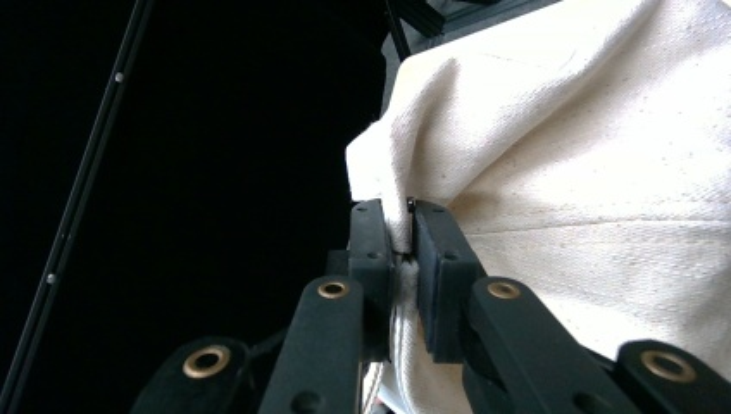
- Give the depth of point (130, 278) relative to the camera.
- Estimated at 1.003 m.
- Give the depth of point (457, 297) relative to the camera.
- Estimated at 0.081 m.
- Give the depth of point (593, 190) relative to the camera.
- Estimated at 0.162 m.
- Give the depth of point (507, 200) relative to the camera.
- Estimated at 0.173 m.
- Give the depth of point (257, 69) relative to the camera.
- Estimated at 1.113 m.
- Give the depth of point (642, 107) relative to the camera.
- Estimated at 0.151 m.
